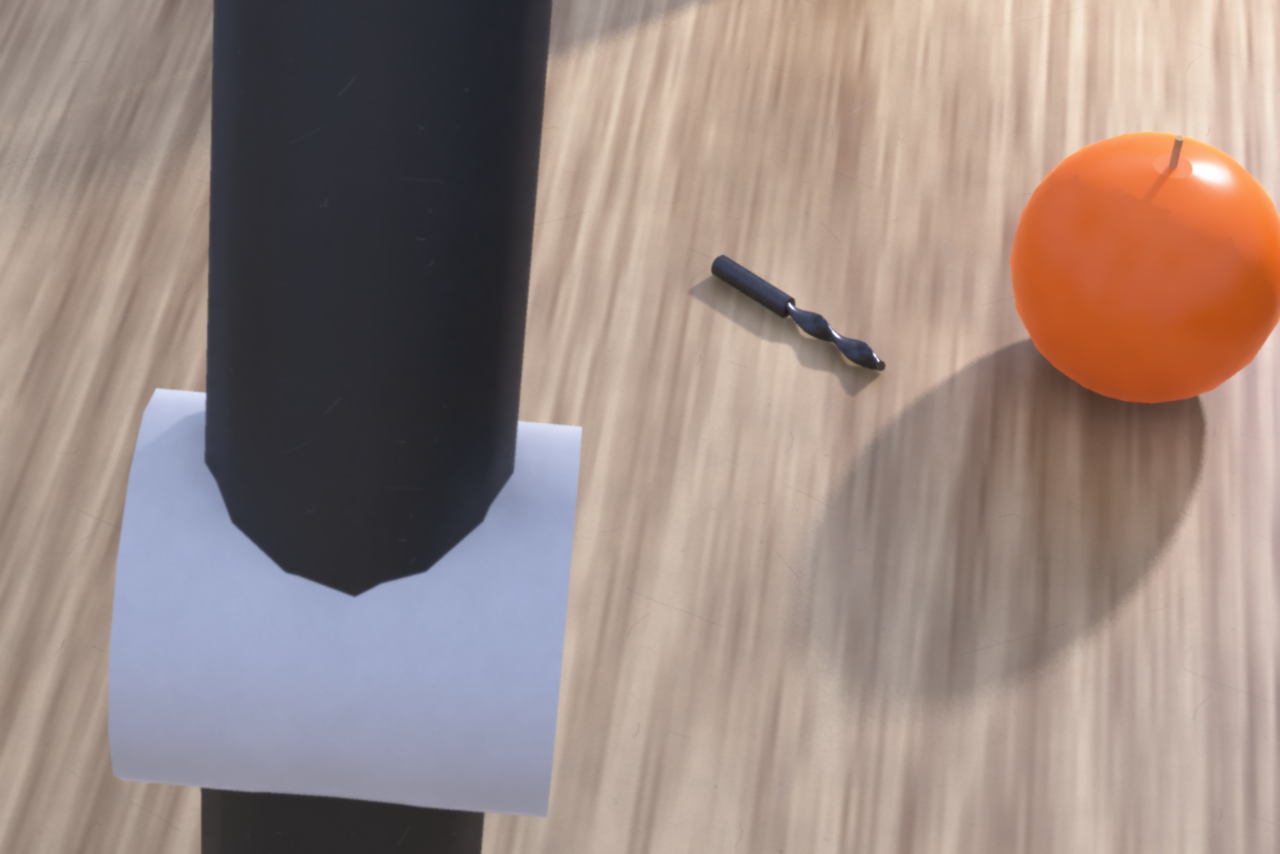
Question: What distance separates pixel <1246, 312> from the camera, in meters? Leave out the unit.
Answer: 0.962

Question: Tell me if pixel <293, 815> is farther away than pixel <688, 658>. (Y/N)
Answer: N.

Question: distance camera pixel <382, 584>
Answer in meters. Leave out the unit.
Answer: 0.629

Question: Which of these is closer to the viewer: pixel <522, 848> or pixel <488, 714>?
Answer: pixel <488, 714>

Question: Give me the depth of pixel <890, 203>. Answer in meters. Leave out the unit.
Answer: 1.068

